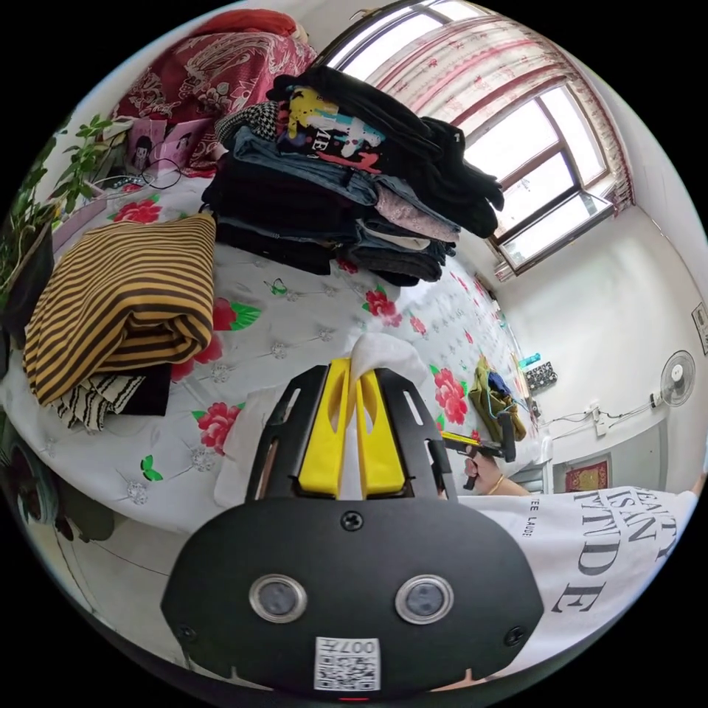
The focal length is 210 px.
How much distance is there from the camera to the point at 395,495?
61 mm

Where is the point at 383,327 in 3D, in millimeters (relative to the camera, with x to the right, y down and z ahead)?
(78, -95, 594)

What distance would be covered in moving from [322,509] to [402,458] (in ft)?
0.110

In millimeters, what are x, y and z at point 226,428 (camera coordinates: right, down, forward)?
(-201, 106, 276)

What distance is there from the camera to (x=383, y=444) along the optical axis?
0.074 meters

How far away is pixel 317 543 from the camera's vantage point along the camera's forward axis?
0.040 meters

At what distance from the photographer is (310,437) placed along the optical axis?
75 mm

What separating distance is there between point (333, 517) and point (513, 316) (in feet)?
9.452

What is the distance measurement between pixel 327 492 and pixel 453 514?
0.131 ft

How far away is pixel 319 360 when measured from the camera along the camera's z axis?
17.29 inches

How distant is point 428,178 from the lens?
33.6 centimetres

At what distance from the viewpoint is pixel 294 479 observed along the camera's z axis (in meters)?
0.061

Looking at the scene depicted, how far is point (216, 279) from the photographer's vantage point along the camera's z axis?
1.097ft

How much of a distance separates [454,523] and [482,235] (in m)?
0.684

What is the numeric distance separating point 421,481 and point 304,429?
4.7 cm

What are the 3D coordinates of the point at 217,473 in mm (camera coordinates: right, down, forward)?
(-203, 165, 238)

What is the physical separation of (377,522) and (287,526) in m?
0.024

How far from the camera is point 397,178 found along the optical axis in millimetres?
350
